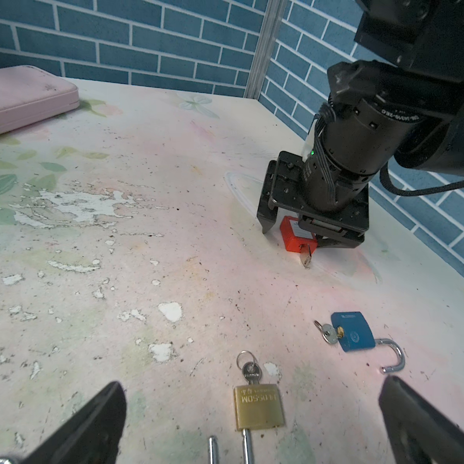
Q1. relative to the camera, is the key at (306, 258) farther or closer than the brass padlock at (259, 405)?
A1. Farther

Q2. As the camera sees it, how much left or right, up or down, and forward or back does the red padlock at (294, 236) need to travel to get to the brass padlock at (259, 405)?
A2. Left: 4.8 centimetres, down: 12.1 centimetres and back: 12.7 centimetres

Q3. As seen in the picture, which way should the gripper move horizontally to close the gap between itself and the key at (306, 258)?
A3. Right

